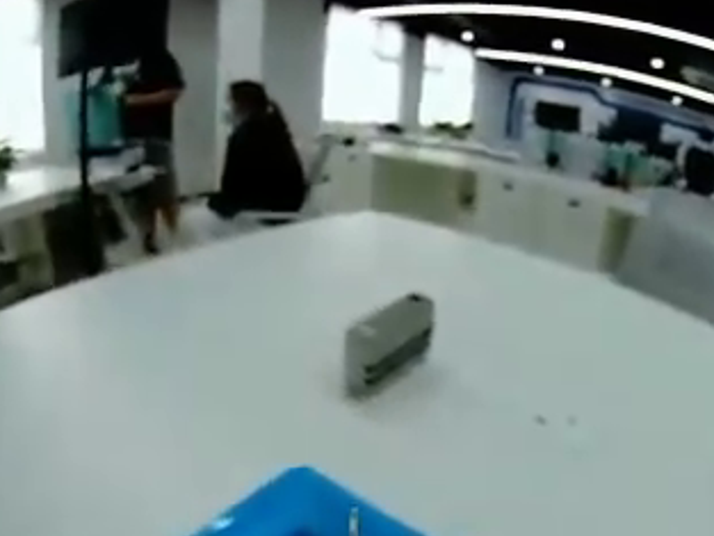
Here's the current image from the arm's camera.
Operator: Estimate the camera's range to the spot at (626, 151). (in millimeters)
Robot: It's roughly 4417 millimeters from the lens.
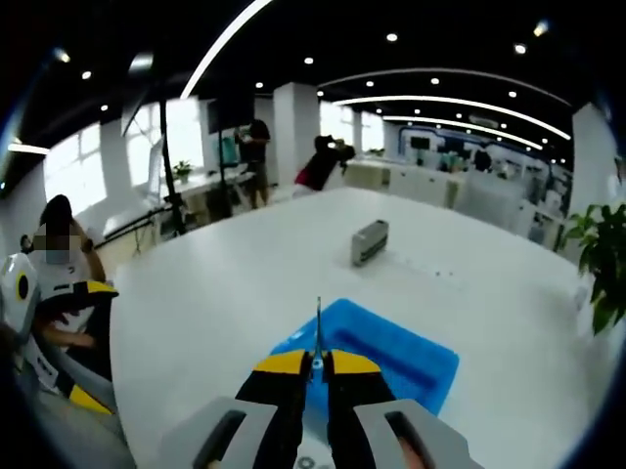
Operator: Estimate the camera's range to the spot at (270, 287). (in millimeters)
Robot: It's roughly 369 millimeters from the lens.
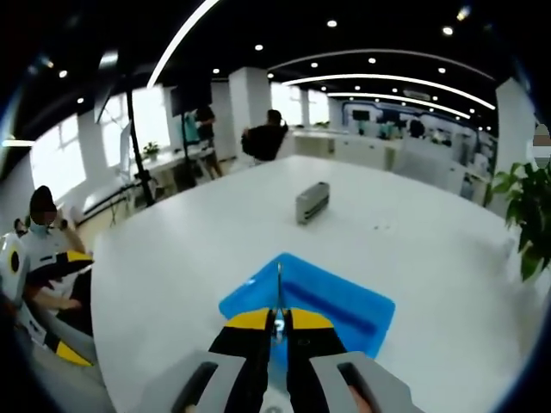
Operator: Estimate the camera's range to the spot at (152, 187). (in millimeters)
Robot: It's roughly 1560 millimeters from the lens.
